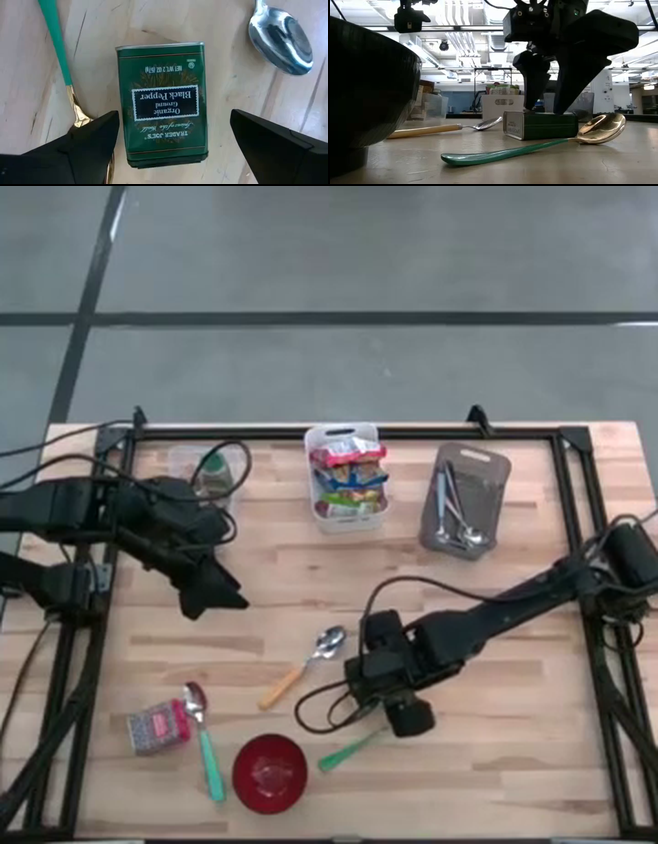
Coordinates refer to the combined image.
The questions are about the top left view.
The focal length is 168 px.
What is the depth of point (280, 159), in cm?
6.8
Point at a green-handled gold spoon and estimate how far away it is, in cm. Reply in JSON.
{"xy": [56, 46], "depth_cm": 12.6}
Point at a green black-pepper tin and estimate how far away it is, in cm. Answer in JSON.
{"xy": [163, 104], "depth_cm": 10.9}
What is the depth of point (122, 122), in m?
0.137
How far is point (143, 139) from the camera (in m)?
0.111
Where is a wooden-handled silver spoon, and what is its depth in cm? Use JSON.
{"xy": [282, 35], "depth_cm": 12.6}
